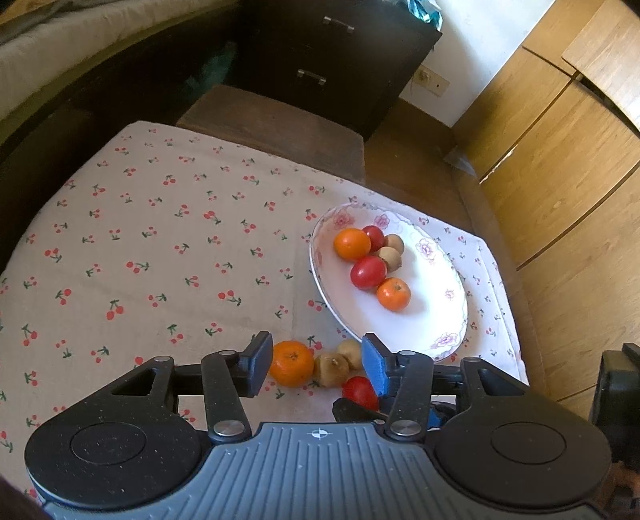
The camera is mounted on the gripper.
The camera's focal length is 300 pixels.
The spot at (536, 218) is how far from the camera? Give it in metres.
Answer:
around 0.743 metres
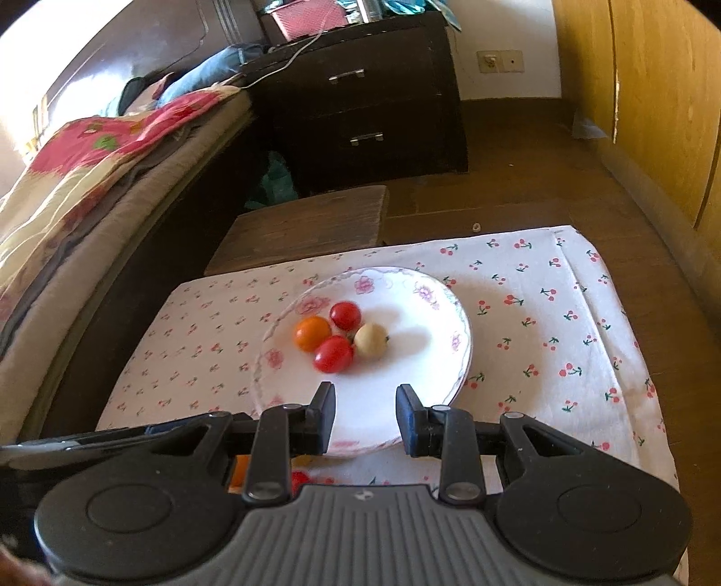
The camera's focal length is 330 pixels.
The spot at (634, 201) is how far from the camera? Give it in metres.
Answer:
around 0.669 metres
